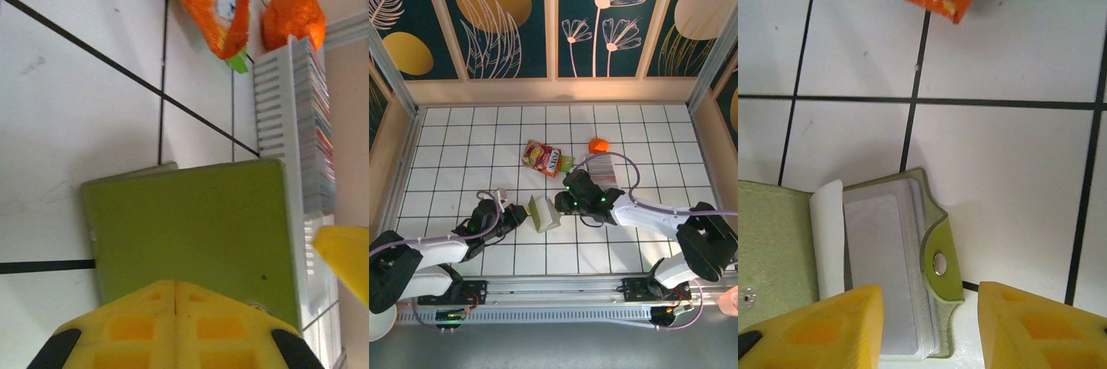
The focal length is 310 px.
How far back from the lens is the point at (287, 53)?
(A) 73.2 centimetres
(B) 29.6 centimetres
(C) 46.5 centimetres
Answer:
(B)
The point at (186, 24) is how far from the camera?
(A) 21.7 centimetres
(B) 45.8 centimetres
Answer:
(A)
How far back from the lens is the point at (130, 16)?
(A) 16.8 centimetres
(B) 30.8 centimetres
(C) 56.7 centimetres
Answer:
(A)
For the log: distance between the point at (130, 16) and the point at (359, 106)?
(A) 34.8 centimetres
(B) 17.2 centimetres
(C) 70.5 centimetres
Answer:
(C)
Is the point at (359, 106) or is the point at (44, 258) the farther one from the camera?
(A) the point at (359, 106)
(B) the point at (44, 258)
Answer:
(A)
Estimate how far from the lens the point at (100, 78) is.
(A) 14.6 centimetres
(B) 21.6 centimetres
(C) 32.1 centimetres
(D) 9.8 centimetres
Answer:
(A)
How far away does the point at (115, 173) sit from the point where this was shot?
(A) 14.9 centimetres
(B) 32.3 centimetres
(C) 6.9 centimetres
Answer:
(A)
